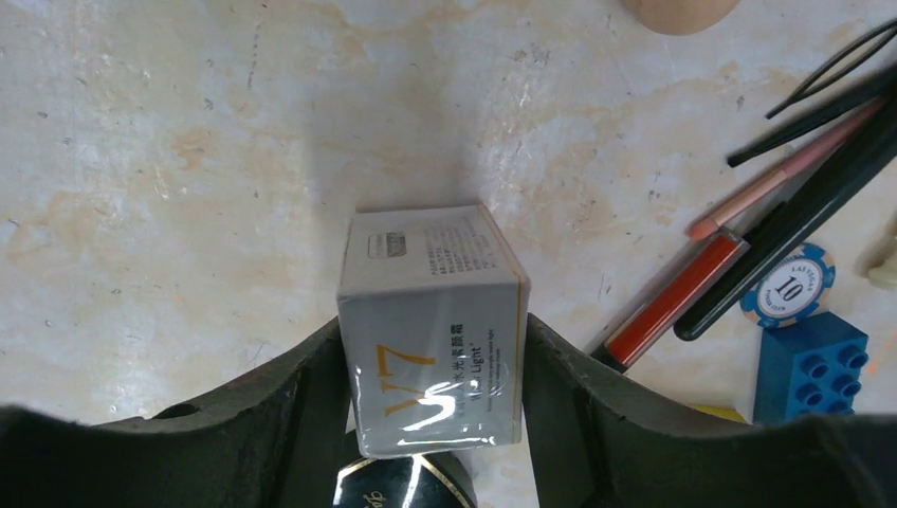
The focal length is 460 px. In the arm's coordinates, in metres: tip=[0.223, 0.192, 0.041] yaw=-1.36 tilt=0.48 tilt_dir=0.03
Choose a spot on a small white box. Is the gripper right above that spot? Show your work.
Small white box: at (434, 285)
Where the gripper would land: (436, 320)
Offset right in the picture ≈ -0.003 m
Offset up in the picture ≈ 0.028 m
Picture right, in the arm's axes = (cos(yaw), sin(yaw)) = (cos(-1.36), sin(-1.36)) = (0.209, -0.978)
Picture up, in the arm's axes = (-sin(yaw), cos(yaw)) = (0.978, 0.209)
Move = offset right × picture right + offset up × picture up = -0.003 × (0.209, -0.978) + 0.028 × (0.978, 0.209) = (0.027, 0.009) m
New position = tip + move = (0.223, 0.192) + (0.027, 0.009) = (0.250, 0.201) m
Length of the move = √(0.027² + 0.009²) = 0.028 m
Lined up (within 0.02 m)? 0.028 ≥ 0.02, so no
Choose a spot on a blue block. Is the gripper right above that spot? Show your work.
Blue block: at (813, 357)
Where the gripper would land: (436, 320)
Offset right in the picture ≈ 0.159 m
Offset up in the picture ≈ -0.034 m
Picture right, in the arm's axes = (cos(yaw), sin(yaw)) = (cos(-1.36), sin(-1.36)) = (0.209, -0.978)
Picture up, in the arm's axes = (-sin(yaw), cos(yaw)) = (0.978, 0.209)
Move = offset right × picture right + offset up × picture up = 0.159 × (0.209, -0.978) + (-0.034) × (0.978, 0.209) = (0.000, -0.163) m
New position = tip + move = (0.223, 0.192) + (0.000, -0.163) = (0.223, 0.029) m
Length of the move = √(0.000² + (-0.163)²) = 0.163 m
Lined up (within 0.02 m)? 0.163 ≥ 0.02, so no
